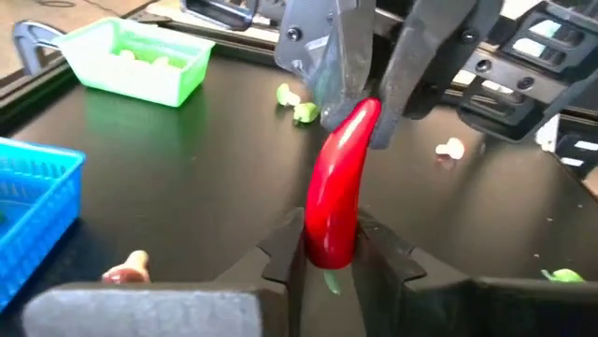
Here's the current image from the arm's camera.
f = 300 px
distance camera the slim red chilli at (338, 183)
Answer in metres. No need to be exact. 0.08 metres.
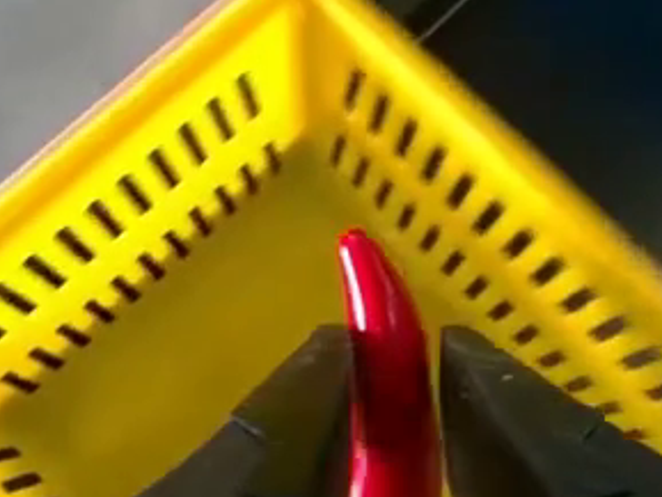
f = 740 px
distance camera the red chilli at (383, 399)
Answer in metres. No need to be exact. 0.10 metres.
